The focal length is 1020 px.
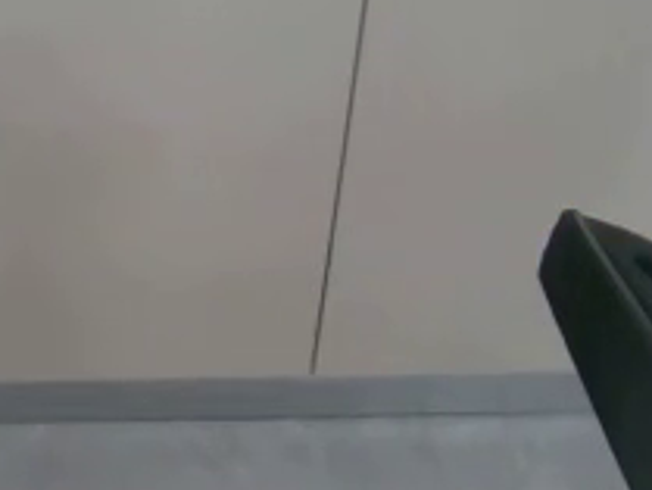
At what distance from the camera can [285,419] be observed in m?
0.948

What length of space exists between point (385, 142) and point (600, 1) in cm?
15.3

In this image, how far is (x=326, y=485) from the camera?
2.982ft

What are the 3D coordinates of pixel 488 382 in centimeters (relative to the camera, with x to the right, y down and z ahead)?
(13.8, 12.3, 95.7)

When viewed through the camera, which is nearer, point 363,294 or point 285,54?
point 285,54

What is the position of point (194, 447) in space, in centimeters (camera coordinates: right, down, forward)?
(-12.0, 18.3, 91.0)

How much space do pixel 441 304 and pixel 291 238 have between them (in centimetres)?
14.1

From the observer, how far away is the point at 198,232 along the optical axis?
73.8cm

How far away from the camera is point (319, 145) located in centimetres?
70.9

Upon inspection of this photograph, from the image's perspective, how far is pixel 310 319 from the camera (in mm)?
814

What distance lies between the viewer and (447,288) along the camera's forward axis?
818mm

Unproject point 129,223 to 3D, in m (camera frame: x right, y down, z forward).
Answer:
(-0.142, -0.016, 0.722)

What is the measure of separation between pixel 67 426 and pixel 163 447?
91 mm

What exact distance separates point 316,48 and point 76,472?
1.446 ft

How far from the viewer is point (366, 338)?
2.755 ft

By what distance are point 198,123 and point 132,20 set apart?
87mm

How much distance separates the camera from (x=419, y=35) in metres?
0.669

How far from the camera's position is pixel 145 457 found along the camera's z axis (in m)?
0.894

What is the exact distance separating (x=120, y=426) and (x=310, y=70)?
40.6cm
